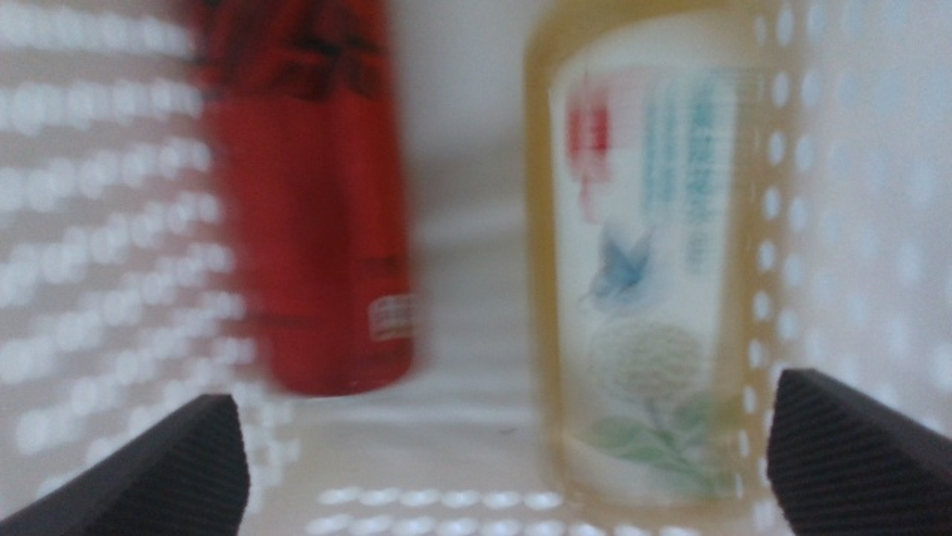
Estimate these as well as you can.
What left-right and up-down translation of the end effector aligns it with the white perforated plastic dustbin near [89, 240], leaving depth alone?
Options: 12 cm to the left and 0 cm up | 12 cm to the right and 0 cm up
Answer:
12 cm to the left and 0 cm up
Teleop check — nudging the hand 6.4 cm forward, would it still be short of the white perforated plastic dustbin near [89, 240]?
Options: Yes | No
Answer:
Yes
